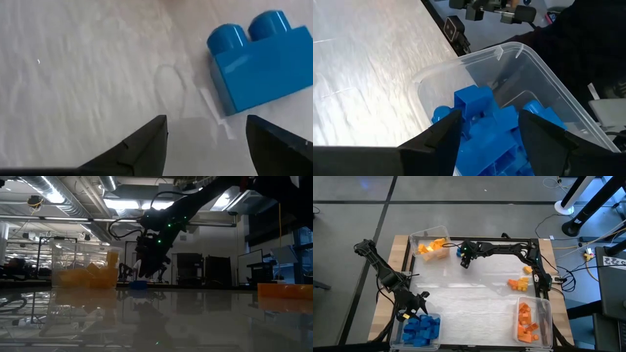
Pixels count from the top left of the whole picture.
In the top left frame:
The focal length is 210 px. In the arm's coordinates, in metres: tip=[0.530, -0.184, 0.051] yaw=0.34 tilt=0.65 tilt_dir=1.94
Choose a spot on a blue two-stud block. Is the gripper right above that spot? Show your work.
Blue two-stud block: pixel (268, 59)
Spot straight below the gripper: (201, 134)
Gap right in the picture: about 0.042 m
Gap up in the picture: about 0.044 m
Picture right, in the arm's axes = (cos(yaw), sin(yaw)) = (cos(0.34), sin(0.34)) = (0.943, 0.333)
Picture up, in the arm's axes = (-sin(yaw), cos(yaw)) = (-0.333, 0.943)
Move = gap right * picture right + gap up * picture up = 0.042 * (0.943, 0.333) + 0.044 * (-0.333, 0.943) = (0.025, 0.055) m
Goal = tip + move = (0.530, -0.184) + (0.025, 0.055) = (0.555, -0.129) m
Length of the move = sqrt(0.025^2 + 0.055^2) = 0.060 m
Lined up (within 0.02 m)? 0.060 >= 0.02, so no
